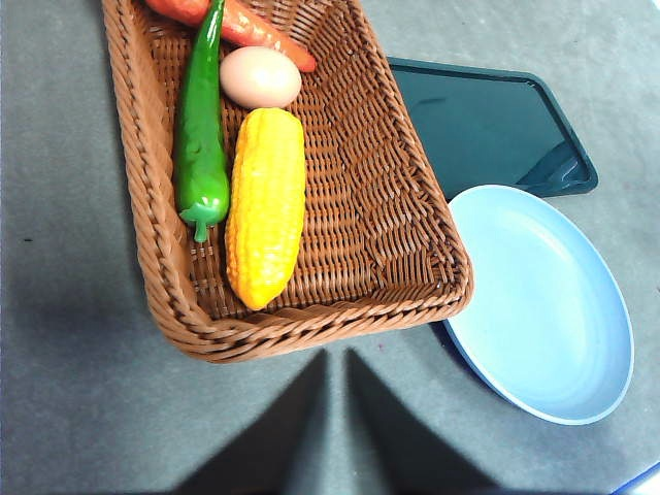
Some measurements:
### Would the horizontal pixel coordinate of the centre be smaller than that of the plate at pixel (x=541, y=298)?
yes

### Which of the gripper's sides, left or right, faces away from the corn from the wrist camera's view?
right

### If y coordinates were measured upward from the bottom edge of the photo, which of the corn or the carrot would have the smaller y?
the corn

